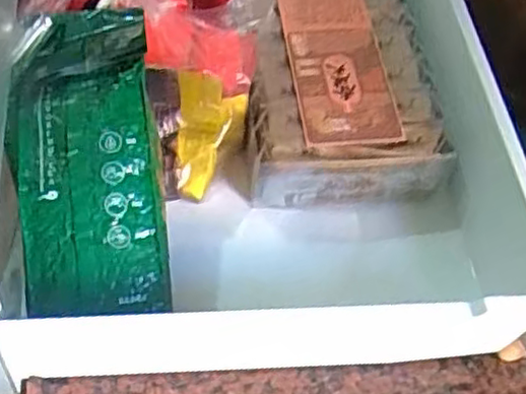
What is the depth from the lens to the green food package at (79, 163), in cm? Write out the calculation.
Opposite edges: (69, 11), (99, 316)
Real size across the line of sight ≈ 18.8 cm
Size in the image = √((99 - 69)² + (316 - 11)²) = 306 px
Focal length ≈ 700 px
Depth = focal length × real size / size in the image = 700 × 18.8 / 306 = 43.0 cm
